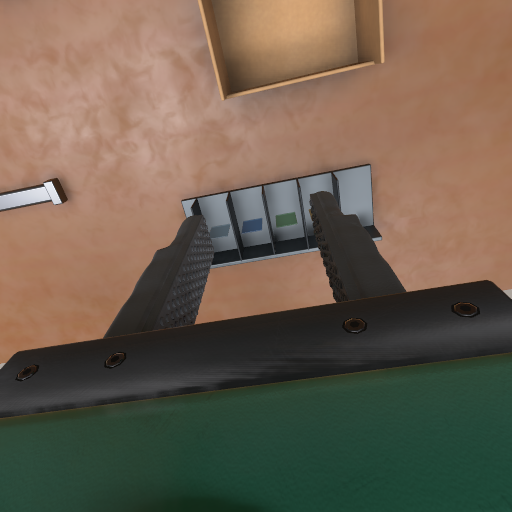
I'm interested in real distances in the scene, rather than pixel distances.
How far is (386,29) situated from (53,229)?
550mm

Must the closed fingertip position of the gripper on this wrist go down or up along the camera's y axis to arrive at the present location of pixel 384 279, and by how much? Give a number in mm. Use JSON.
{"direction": "down", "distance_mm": 23}

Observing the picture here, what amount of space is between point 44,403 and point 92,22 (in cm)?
49.7

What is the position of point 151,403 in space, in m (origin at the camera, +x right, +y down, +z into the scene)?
(-0.018, 0.026, 0.060)

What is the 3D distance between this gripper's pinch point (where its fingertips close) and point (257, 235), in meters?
0.353

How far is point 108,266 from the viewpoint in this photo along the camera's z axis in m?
0.579

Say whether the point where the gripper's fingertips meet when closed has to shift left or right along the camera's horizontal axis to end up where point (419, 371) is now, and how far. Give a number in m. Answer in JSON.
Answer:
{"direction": "right", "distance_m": 0.024}

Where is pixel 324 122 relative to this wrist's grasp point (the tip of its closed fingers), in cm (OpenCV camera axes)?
(9.0, -16.4, 28.1)

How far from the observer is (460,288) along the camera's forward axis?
7.1 centimetres

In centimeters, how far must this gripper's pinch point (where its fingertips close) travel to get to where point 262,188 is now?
31.1

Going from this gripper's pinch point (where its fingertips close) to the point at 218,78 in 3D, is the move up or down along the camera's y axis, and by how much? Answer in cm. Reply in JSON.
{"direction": "up", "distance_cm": 16.6}

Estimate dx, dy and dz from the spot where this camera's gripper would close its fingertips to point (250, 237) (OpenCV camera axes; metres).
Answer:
(-0.011, -0.012, 0.354)

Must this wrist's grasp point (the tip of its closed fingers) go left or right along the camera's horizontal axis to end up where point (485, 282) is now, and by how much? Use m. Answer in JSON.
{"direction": "right", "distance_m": 0.045}

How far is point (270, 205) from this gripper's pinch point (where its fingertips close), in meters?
0.335

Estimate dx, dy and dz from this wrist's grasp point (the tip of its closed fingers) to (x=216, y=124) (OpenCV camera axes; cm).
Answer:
(-5.6, -16.3, 28.5)

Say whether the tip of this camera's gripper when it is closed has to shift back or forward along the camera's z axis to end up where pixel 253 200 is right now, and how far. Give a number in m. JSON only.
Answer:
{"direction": "forward", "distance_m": 0.326}

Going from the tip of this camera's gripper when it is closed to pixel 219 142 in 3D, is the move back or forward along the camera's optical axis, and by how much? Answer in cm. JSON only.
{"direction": "forward", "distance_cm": 29.6}

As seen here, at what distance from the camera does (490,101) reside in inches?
17.67

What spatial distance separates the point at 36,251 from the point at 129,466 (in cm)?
62.4

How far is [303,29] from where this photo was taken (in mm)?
414
